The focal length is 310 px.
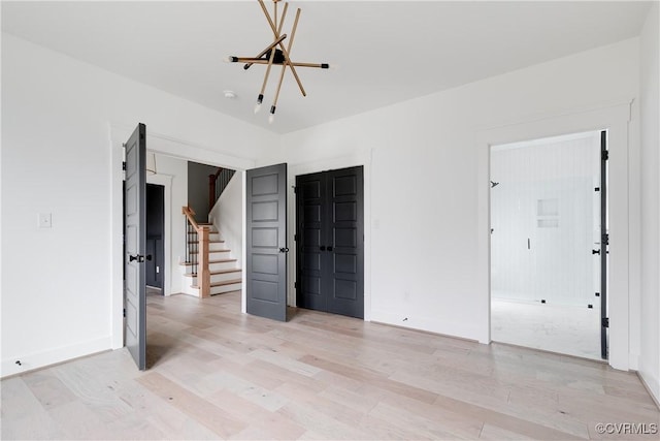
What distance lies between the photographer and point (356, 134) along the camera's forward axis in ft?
14.2

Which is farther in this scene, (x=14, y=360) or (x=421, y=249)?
(x=421, y=249)

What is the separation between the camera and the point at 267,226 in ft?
14.1

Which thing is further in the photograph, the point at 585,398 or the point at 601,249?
the point at 601,249

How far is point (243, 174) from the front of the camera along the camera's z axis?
15.4 ft

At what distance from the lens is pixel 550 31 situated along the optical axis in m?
2.54

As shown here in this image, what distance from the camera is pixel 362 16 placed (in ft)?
7.79

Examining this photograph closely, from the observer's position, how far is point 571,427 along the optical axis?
1887 millimetres

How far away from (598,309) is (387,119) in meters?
4.35

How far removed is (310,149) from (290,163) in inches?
18.1

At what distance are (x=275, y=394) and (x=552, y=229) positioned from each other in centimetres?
531

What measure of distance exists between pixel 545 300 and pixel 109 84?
6864mm

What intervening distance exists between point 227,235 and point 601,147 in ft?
21.6

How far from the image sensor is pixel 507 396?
2244 millimetres

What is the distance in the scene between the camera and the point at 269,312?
14.0ft

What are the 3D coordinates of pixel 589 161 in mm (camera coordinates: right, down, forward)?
(4209, -954, 5062)

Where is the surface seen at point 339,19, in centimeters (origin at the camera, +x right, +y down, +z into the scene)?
(8, -155, 240)

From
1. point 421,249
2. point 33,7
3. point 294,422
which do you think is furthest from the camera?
point 421,249

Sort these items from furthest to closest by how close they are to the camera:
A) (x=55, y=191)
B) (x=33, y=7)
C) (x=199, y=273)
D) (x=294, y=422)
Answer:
(x=199, y=273) > (x=55, y=191) > (x=33, y=7) > (x=294, y=422)

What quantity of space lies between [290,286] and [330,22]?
375 centimetres

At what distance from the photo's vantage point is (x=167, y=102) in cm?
363

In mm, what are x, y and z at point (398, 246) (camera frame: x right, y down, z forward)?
(861, 324, 3916)

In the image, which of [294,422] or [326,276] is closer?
[294,422]
